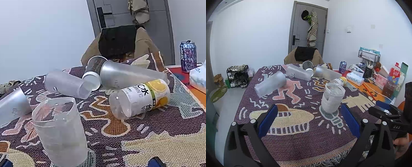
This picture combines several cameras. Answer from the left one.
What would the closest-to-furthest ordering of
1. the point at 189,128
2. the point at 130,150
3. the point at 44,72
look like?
the point at 130,150 → the point at 189,128 → the point at 44,72

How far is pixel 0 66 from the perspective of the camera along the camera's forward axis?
1939 mm

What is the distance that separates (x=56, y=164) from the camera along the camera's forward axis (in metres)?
0.236

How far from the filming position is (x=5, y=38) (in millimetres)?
1822

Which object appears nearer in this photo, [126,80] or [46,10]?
[126,80]

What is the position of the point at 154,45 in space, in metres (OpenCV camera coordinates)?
(0.321, -0.242, 1.007)

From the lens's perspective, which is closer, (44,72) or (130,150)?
(130,150)

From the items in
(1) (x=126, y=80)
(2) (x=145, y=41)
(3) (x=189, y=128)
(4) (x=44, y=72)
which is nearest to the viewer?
(3) (x=189, y=128)

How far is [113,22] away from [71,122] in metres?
1.786

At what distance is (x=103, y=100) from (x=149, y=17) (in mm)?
1643

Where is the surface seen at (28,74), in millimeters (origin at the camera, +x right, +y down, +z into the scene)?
(-935, -129, 2007)

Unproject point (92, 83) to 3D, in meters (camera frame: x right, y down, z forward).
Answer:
(-0.032, -0.001, 0.537)

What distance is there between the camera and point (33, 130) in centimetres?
37.1

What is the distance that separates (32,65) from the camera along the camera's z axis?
1966mm

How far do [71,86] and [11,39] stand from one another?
1.775m

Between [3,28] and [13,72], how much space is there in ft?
1.984

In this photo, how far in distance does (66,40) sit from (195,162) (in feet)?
6.143

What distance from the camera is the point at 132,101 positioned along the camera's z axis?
0.339 m

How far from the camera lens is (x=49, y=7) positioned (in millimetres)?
1747

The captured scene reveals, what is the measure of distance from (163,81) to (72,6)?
5.576ft

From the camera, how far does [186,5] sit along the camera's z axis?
1.318 m

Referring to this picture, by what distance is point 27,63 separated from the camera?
1.954 metres

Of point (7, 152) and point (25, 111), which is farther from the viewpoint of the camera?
point (25, 111)
